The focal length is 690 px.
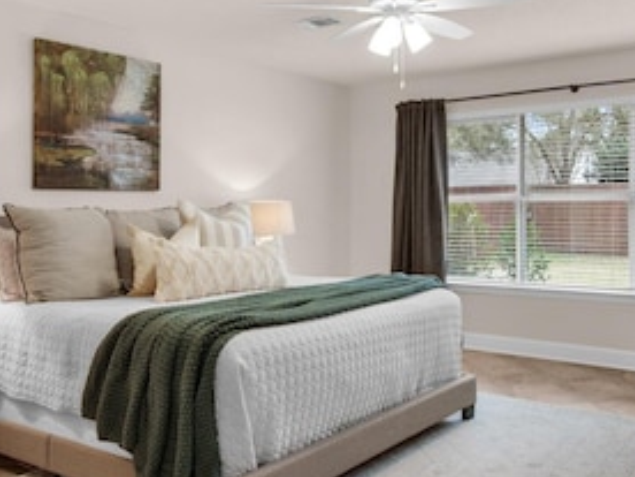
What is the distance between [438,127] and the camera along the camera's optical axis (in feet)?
19.2

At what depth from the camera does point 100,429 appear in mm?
2662

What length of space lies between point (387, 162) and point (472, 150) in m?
0.83

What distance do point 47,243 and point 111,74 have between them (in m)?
1.45

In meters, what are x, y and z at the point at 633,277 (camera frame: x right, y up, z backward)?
(2.39, -0.29, -5.02)

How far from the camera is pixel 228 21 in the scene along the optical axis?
435 centimetres

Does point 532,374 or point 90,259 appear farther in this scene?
point 532,374

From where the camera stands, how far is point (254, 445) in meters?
2.51

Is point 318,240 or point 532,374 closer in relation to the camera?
point 532,374

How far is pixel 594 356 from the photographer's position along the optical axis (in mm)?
5146

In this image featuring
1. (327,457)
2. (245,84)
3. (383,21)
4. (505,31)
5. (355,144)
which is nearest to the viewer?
(327,457)

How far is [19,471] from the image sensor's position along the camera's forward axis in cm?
334

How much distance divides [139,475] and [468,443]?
1698mm

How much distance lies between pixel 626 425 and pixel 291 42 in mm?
3261

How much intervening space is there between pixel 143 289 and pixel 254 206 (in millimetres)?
1570

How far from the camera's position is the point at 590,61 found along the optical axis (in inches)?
199

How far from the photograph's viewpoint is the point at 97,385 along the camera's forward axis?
8.94 feet

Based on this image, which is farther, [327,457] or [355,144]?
[355,144]

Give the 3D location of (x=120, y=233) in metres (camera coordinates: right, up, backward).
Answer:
(-1.09, 0.04, -3.95)

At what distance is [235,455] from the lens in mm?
2441

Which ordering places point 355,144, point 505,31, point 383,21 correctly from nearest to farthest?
point 383,21, point 505,31, point 355,144

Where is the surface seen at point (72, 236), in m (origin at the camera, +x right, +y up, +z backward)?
(-1.24, 0.02, -3.59)

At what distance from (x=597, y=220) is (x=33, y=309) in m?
4.01
